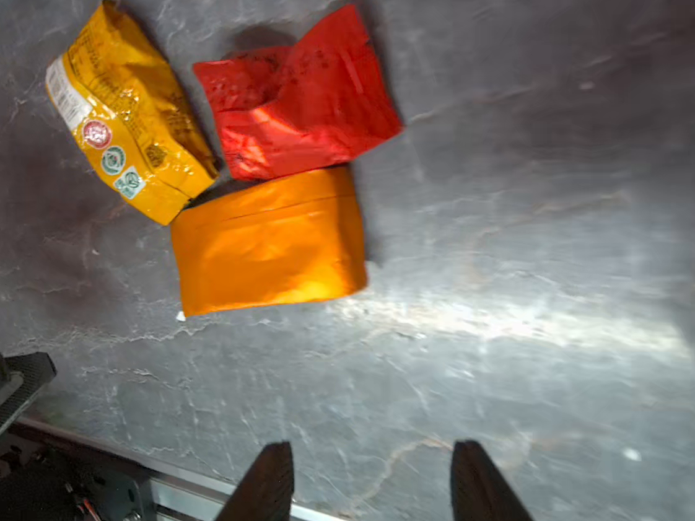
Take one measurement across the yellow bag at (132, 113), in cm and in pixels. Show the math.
Physical size ≈ 6.4 cm
Edge pixels: (80, 147), (178, 84)
Size in pixels = √((178 − 80)² + (147 − 84)²) = 117 px
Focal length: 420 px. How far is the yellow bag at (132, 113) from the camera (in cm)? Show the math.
Distance = focal length × physical size / size in pixels = 420 × 6.4 / 117 = 23.0 cm
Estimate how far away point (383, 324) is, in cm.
21.6
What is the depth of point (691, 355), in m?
0.165
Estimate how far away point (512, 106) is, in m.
0.170
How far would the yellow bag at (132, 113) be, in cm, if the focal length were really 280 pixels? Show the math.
Distance = focal length × physical size / size in pixels = 280 × 6.4 / 117 = 15.3 cm
